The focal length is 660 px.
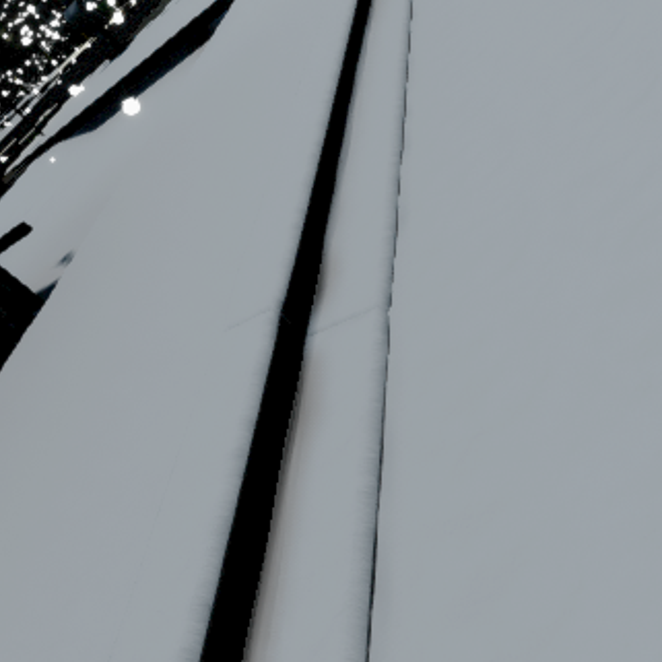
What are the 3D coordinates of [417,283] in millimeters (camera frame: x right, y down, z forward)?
(362, -214, 2782)

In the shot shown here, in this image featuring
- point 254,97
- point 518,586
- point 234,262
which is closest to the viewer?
point 518,586

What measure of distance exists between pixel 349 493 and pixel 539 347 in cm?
77

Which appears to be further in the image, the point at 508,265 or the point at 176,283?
the point at 176,283

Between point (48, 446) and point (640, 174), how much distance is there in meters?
3.00

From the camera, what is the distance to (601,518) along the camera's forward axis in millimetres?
1700

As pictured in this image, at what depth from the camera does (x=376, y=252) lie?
2966 mm

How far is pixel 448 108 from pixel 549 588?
8.82 ft

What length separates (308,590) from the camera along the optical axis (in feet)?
6.74

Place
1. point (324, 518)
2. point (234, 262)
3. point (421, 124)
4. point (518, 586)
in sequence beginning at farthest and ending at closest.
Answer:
point (421, 124) > point (234, 262) > point (324, 518) > point (518, 586)

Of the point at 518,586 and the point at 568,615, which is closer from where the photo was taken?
the point at 568,615

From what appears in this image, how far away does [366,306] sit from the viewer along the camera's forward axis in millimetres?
2790

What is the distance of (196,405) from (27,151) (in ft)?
48.9

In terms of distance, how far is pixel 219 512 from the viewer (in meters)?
2.18

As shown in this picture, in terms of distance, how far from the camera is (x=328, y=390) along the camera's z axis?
2587 millimetres

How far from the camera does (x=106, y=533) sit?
257 centimetres

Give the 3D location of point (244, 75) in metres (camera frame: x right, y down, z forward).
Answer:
(-0.83, -2.47, 6.08)

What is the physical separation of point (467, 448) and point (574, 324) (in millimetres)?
519

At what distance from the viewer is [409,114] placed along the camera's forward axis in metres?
3.88

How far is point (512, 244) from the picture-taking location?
256 cm

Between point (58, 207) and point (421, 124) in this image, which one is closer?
point (421, 124)

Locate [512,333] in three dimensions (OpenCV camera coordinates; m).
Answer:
(0.62, -0.01, 2.28)

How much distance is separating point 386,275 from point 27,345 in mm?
3158
